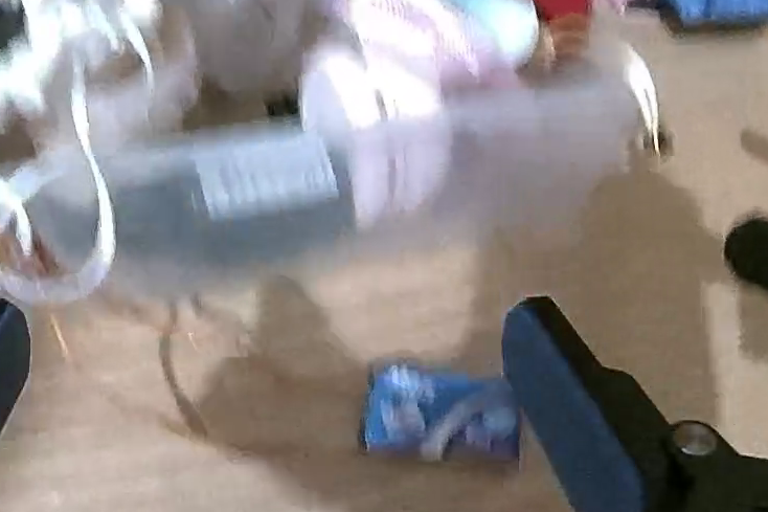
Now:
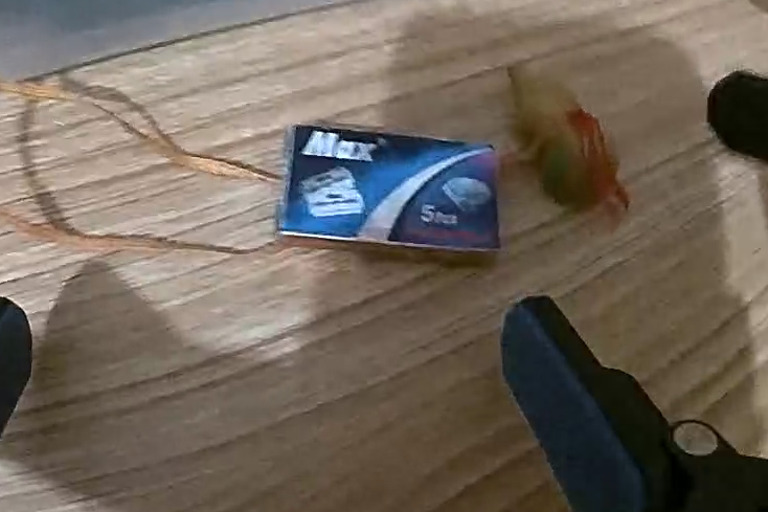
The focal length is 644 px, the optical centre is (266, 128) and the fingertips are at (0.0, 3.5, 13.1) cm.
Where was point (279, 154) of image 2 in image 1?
[365, 383]
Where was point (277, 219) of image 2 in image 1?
[360, 432]
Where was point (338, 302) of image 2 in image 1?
[401, 492]
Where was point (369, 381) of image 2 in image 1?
out of view
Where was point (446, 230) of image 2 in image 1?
[482, 453]
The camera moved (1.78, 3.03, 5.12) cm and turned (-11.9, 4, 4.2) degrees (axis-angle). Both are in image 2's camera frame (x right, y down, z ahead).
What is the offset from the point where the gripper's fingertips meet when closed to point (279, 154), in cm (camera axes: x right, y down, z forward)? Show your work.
In image 1: (365, 383)
Lens distortion: too large to triangulate
Depth by eye ≈ 15.3 cm
Right of the camera = (x − centre x) × depth / focal length = (279 − 266) × 15.3 / 644 = 0.3 cm
Down from the camera = (y − centre y) × depth / focal length = (154 − 128) × 15.3 / 644 = 0.6 cm
From the fingertips = (right, down, depth) − fingertips = (0.3, 0.6, 15.3) − (0.0, 3.5, 13.1) = (0.3, -2.9, 2.2) cm
Is that point where the fingertips would close? no
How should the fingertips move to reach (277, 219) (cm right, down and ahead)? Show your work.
In image 1: (360, 432)
Lens distortion: too large to triangulate
Depth by eye ≈ 13.3 cm
Right of the camera = (x − centre x) × depth / focal length = (277 − 266) × 13.3 / 644 = 0.2 cm
Down from the camera = (y − centre y) × depth / focal length = (219 − 128) × 13.3 / 644 = 1.9 cm
From the fingertips = (right, down, depth) − fingertips = (0.2, 1.9, 13.3) − (0.0, 3.5, 13.1) = (0.2, -1.6, 0.2) cm
Is that point where the fingertips would close? maybe
